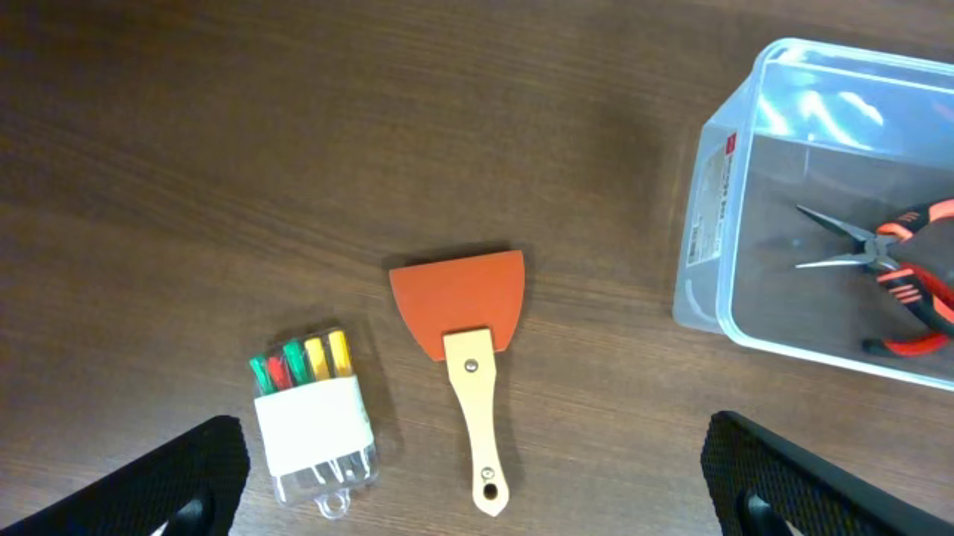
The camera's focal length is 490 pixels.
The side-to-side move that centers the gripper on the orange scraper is 0.015 meters to the left.
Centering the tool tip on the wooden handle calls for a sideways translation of 0.007 meters to the left.
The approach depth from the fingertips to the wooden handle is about 0.215 meters.
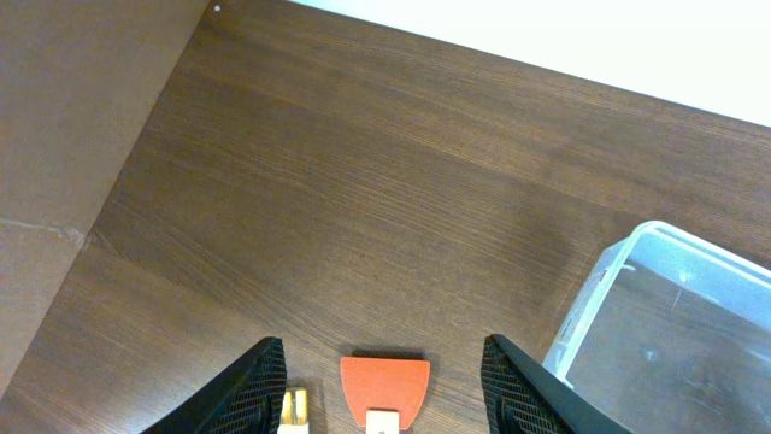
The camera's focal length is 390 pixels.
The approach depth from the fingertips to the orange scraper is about 0.232 meters.
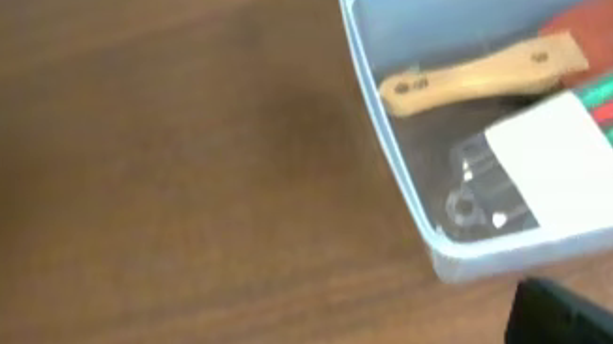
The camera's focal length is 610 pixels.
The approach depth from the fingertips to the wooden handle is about 0.288 meters.
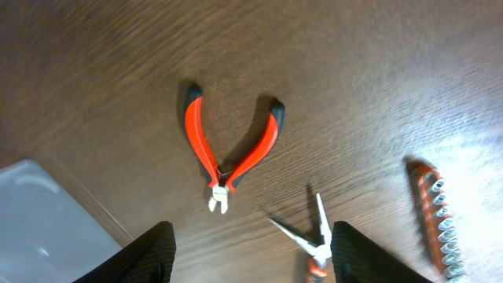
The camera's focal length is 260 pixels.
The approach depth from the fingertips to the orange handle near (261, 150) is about 0.101 meters.
